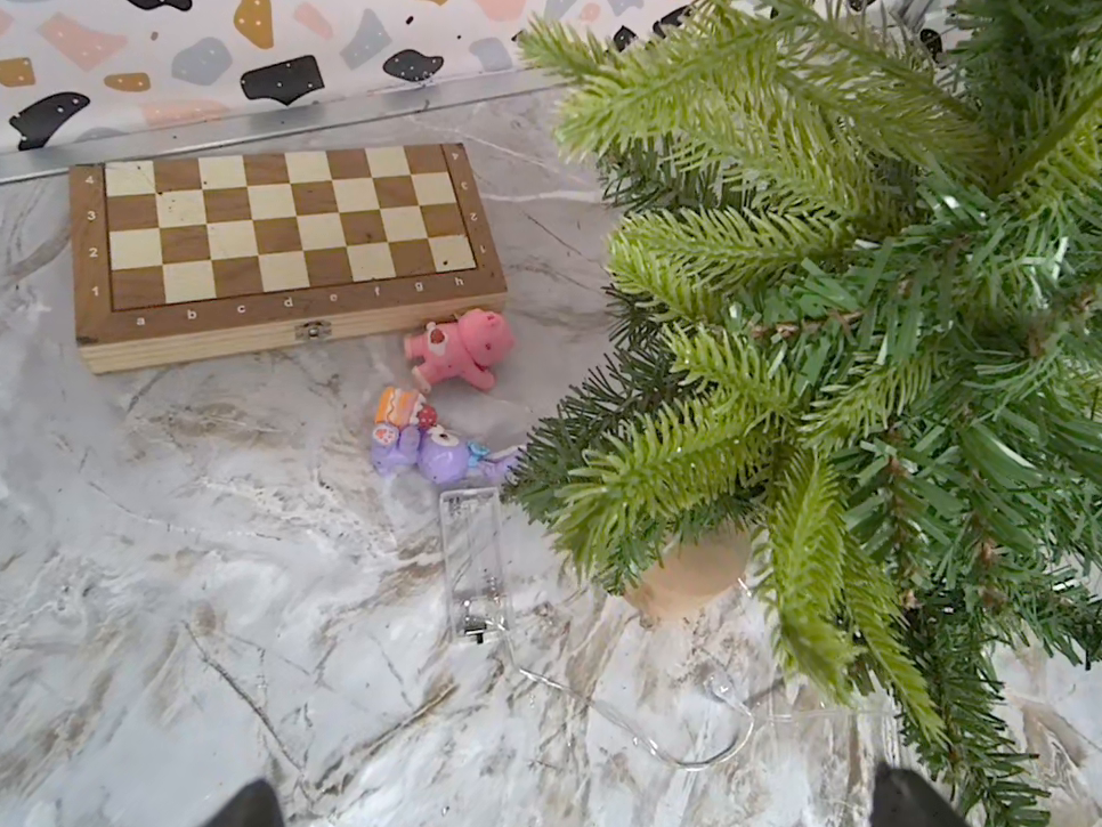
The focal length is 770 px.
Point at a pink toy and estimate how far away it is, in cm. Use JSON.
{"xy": [458, 346], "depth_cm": 46.7}
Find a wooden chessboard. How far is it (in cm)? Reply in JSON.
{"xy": [286, 249], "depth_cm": 46.1}
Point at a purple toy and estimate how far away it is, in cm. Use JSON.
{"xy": [430, 448], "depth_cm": 42.9}
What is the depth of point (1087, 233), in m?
0.196
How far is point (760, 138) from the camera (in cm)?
19.6
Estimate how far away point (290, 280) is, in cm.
45.3
